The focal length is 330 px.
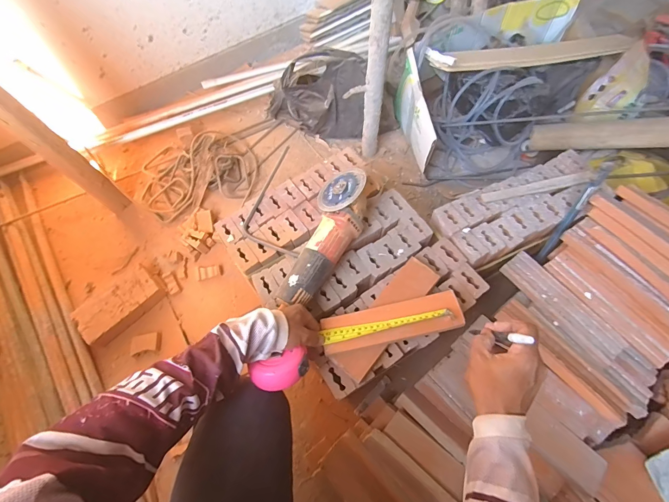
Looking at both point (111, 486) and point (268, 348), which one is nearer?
point (111, 486)

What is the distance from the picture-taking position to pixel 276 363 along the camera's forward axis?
0.471 metres

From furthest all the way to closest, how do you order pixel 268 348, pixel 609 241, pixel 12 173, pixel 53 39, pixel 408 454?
pixel 12 173 → pixel 53 39 → pixel 609 241 → pixel 408 454 → pixel 268 348

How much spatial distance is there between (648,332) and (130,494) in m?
0.797

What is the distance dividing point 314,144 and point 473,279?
0.664m

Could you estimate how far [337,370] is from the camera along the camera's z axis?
22.01 inches

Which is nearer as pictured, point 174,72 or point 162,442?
point 162,442

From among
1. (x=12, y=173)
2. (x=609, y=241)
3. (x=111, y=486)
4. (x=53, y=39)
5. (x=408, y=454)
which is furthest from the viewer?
(x=12, y=173)

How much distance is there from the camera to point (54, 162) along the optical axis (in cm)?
102.6

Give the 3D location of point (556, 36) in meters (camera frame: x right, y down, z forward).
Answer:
(0.652, -0.630, 0.976)

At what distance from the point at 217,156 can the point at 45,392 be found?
0.693 m

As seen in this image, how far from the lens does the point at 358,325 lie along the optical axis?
21.53 inches

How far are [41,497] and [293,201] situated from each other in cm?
54.3

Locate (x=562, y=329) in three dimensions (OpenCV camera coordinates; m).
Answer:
(0.417, 0.143, 0.609)

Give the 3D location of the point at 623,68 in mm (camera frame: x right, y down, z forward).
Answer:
(774, -488, 891)

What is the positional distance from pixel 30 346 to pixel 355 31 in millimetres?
1309

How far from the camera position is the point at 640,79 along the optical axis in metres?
0.900

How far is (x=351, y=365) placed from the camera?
540 millimetres

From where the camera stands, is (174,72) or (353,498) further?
(174,72)

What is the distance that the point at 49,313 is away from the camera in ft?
2.676

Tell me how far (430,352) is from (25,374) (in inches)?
35.56

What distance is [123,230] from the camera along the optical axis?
3.106ft

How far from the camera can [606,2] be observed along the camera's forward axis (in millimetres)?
1310
